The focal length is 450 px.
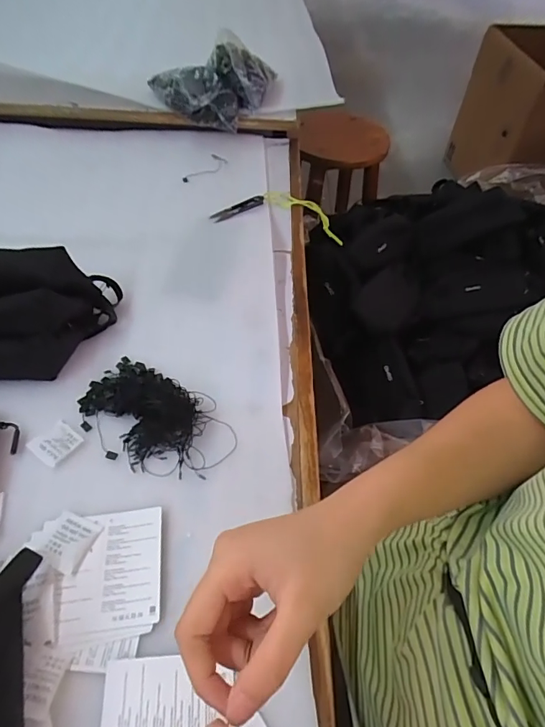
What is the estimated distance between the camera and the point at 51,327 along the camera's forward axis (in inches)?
18.18

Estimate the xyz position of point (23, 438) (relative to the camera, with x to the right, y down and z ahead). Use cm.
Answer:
(-24.0, 7.2, 43.8)

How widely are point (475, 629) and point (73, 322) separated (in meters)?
0.460

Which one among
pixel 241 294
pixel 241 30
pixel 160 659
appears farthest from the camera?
pixel 241 30

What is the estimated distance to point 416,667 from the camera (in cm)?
29.8

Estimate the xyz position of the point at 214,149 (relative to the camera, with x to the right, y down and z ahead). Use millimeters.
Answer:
(-101, -373, 791)

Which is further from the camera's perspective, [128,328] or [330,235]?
[330,235]

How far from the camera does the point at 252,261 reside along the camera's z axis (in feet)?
2.032

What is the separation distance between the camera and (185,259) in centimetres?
62.2

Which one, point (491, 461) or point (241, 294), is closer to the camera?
point (491, 461)

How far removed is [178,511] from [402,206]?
0.841 meters

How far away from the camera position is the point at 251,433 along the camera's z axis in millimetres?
453

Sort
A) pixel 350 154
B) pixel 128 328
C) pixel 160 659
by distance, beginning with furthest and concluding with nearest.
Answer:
pixel 350 154 → pixel 128 328 → pixel 160 659

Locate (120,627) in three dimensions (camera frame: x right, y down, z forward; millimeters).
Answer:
(-114, 199, 341)

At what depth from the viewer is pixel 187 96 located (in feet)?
2.465

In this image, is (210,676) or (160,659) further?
(160,659)

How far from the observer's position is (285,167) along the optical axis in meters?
0.828

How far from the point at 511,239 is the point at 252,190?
1.609 feet

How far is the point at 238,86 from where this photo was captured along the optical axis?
0.783 m

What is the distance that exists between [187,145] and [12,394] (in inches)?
21.11

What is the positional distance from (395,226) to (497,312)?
24.7cm

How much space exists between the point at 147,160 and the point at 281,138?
25.1 centimetres

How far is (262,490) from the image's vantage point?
416 mm
